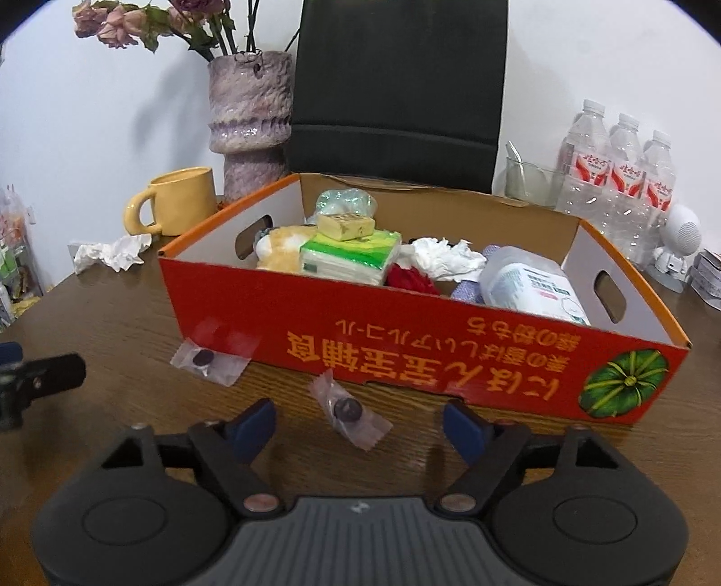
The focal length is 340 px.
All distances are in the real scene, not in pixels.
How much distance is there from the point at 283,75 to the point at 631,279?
0.472 m

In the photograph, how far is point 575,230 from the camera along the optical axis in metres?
0.309

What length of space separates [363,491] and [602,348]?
13.9 centimetres

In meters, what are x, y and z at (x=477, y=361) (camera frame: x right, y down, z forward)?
(0.059, 0.019, 0.164)

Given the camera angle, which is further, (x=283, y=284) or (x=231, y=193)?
(x=231, y=193)

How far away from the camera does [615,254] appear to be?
23.1cm

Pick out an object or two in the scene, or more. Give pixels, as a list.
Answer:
- clear sachet (349, 413)

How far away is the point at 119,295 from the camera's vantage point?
0.275m

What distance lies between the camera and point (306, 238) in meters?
0.228

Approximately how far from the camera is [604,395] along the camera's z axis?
0.513 ft

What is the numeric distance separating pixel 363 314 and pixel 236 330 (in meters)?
0.083

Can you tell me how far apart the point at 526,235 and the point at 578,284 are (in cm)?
8.0

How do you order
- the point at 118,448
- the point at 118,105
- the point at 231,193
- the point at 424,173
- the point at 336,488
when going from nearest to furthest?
the point at 118,448 < the point at 336,488 < the point at 424,173 < the point at 231,193 < the point at 118,105

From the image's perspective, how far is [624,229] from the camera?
1.209 feet

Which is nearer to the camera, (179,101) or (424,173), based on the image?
(424,173)

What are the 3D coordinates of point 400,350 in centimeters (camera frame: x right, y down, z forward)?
(2.0, 1.3, 17.1)

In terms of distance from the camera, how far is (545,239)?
0.326 m

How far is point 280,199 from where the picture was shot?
1.052ft
